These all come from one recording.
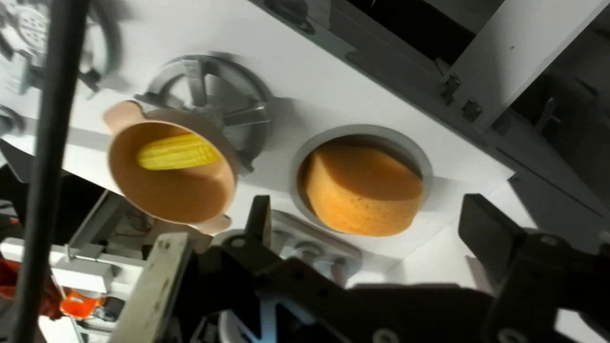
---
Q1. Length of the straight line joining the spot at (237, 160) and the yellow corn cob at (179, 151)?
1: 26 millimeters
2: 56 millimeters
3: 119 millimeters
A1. 2

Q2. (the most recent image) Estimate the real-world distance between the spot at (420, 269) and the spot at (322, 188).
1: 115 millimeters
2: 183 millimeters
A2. 2

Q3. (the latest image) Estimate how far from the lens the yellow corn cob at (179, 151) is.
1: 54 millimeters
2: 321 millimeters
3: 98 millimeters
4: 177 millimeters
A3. 2

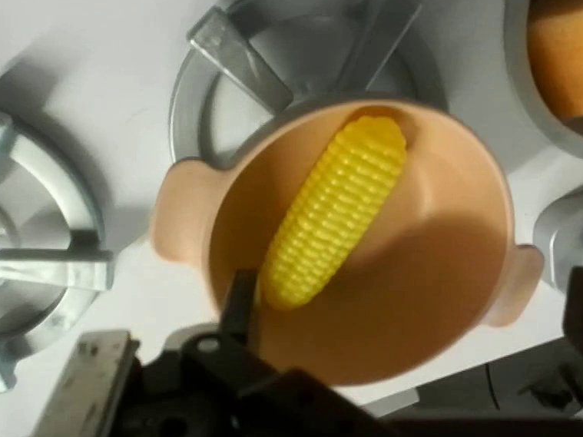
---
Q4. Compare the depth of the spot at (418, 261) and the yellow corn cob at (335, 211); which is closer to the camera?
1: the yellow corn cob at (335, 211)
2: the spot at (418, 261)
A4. 1

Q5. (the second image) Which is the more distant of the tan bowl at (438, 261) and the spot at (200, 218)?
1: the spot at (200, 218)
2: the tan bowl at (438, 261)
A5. 2

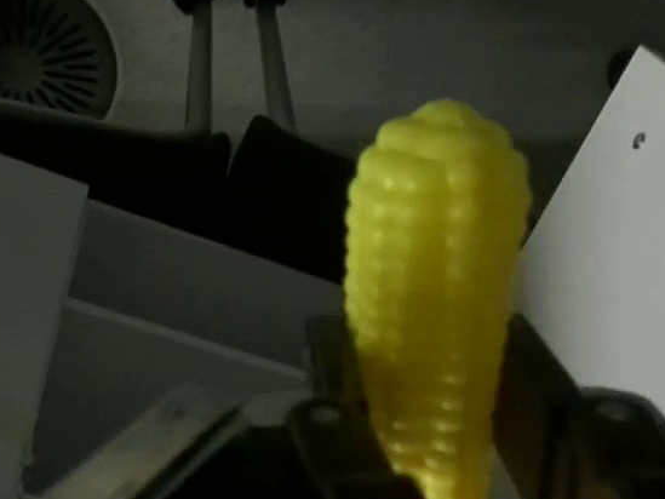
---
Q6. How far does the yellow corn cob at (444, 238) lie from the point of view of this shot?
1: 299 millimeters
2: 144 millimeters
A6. 2

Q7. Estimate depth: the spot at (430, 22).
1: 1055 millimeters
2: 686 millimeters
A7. 1

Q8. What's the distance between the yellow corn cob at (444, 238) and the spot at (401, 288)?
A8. 11 millimeters

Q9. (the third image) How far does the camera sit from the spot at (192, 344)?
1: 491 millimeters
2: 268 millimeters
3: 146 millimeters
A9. 1

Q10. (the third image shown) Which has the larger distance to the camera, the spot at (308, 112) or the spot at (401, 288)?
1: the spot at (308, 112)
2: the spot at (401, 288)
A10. 1

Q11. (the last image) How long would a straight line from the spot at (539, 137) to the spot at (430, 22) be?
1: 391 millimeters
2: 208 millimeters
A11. 2

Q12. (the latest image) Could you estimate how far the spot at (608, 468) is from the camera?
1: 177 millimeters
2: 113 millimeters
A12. 2

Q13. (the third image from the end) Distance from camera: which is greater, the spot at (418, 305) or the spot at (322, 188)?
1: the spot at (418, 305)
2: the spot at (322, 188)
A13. 2

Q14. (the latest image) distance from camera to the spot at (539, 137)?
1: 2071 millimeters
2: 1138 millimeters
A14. 2

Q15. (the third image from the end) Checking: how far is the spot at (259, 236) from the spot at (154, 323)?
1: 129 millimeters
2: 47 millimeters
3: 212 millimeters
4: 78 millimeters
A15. 2

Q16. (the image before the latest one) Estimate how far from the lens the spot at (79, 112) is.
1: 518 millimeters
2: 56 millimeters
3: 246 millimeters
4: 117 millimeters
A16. 3

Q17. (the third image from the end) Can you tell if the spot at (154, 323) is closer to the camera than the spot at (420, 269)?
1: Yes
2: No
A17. 1

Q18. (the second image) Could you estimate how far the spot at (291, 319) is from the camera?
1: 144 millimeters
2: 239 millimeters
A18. 2

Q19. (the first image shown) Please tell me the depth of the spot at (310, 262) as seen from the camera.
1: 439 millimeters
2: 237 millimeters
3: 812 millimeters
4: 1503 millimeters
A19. 1

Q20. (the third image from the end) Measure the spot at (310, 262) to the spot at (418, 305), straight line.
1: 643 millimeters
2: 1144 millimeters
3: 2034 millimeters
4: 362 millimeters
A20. 4

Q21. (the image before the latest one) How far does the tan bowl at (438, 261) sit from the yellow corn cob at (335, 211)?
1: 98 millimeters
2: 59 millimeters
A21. 2

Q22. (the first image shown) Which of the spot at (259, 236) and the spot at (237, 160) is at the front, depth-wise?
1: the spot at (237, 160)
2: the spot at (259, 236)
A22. 2

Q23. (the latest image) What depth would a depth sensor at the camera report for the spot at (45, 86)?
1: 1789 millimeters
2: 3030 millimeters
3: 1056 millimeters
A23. 3

